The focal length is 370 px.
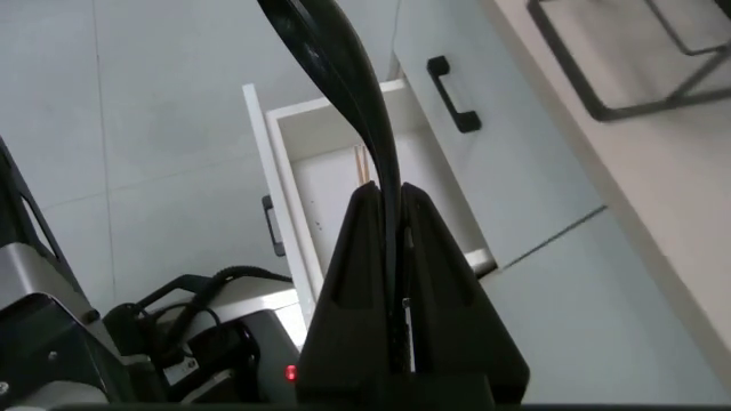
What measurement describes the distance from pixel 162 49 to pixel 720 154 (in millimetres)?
1427

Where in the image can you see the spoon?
(337, 79)

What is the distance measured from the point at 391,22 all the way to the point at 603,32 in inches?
14.12

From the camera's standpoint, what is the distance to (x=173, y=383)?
2.235 feet

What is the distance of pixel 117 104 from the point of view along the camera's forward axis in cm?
116.0

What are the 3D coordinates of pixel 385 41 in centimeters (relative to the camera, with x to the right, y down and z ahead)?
(3.7, -28.0, 62.0)

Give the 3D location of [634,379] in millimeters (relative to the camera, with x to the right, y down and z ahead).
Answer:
(200, 125, 273)

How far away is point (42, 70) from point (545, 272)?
5.214 ft

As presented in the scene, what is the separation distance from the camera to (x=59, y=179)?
3.518 ft

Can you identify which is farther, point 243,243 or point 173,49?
point 173,49

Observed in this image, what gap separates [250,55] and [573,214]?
46.29 inches

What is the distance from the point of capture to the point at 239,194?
3.394 ft

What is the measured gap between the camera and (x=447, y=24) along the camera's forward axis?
1.291 ft

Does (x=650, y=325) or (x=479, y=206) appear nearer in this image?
(x=650, y=325)

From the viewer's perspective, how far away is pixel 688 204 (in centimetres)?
22.3

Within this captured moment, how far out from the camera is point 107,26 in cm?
127.8

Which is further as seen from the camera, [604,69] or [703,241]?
[604,69]

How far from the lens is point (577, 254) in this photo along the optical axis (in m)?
0.296

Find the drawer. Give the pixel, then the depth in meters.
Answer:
[331, 171], 0.687 meters
